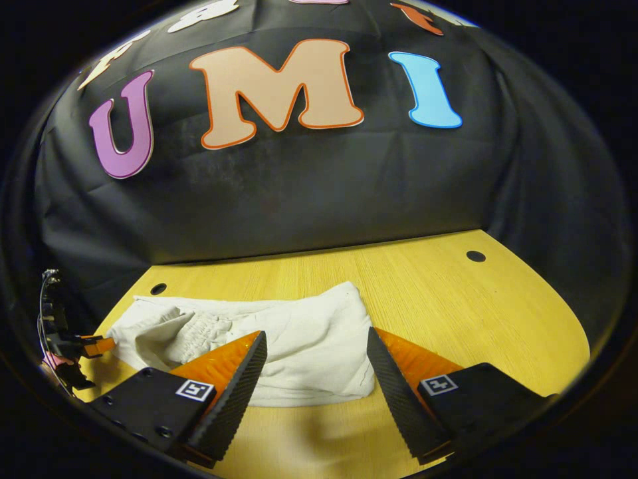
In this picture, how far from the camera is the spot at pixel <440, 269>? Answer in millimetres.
About 432 millimetres.
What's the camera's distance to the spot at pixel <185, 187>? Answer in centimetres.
Its depth is about 39.8 centimetres.
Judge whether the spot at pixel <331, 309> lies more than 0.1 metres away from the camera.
Yes
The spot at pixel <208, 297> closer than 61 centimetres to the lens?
Yes
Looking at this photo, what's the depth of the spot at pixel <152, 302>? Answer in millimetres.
364 millimetres.
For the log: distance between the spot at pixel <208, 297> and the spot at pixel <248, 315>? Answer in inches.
Straight line: 5.2 inches.
